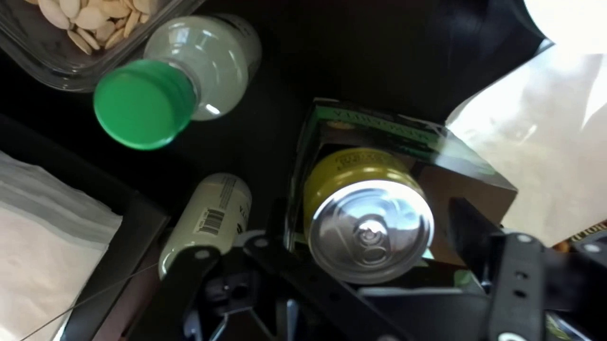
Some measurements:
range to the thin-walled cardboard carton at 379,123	21.5 cm.
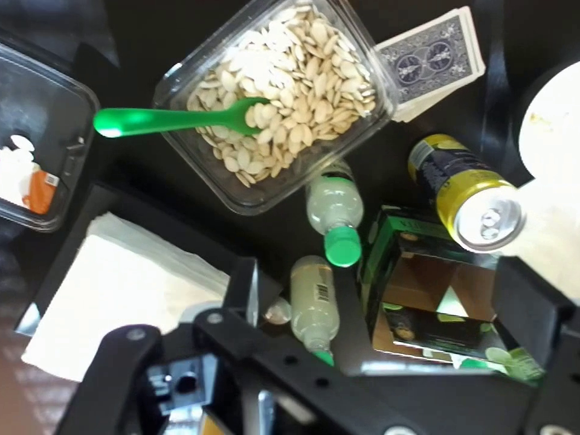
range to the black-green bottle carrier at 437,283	39.8 cm.
